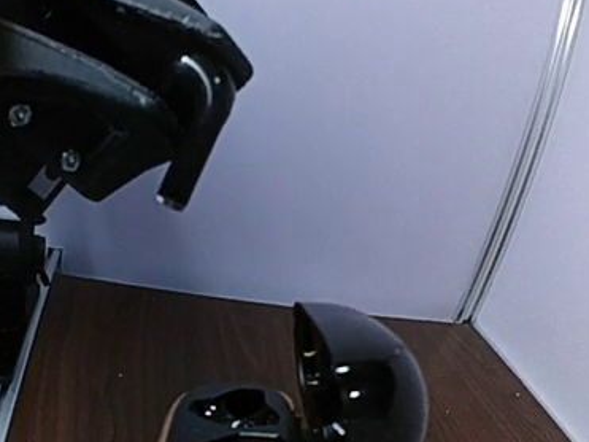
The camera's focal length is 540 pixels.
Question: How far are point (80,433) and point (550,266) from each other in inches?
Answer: 28.3

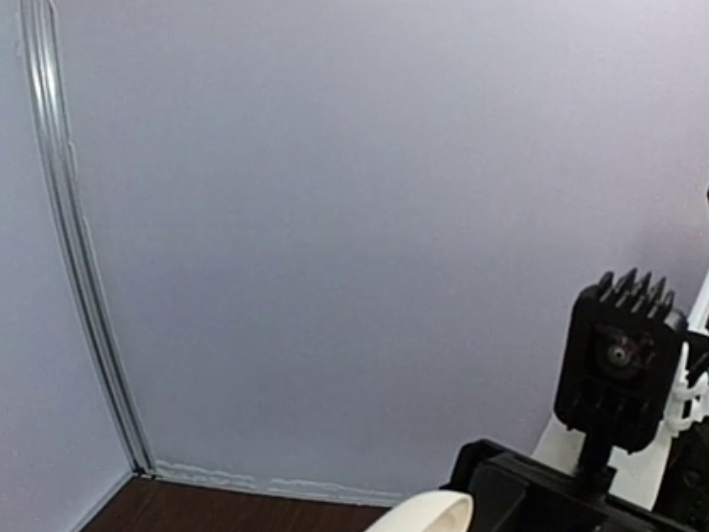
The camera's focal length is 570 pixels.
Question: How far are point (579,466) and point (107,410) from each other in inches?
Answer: 31.5

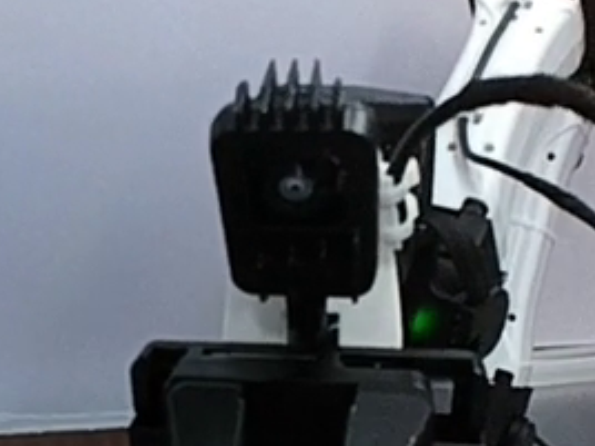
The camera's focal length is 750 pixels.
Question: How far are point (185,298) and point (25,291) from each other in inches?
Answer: 6.1

